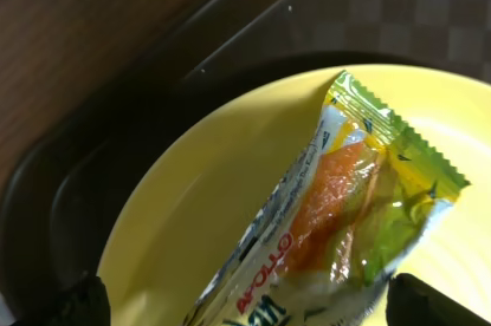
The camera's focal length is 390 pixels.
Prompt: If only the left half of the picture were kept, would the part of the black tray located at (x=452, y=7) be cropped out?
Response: Yes

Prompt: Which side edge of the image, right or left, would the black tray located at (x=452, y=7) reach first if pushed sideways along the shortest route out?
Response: Right

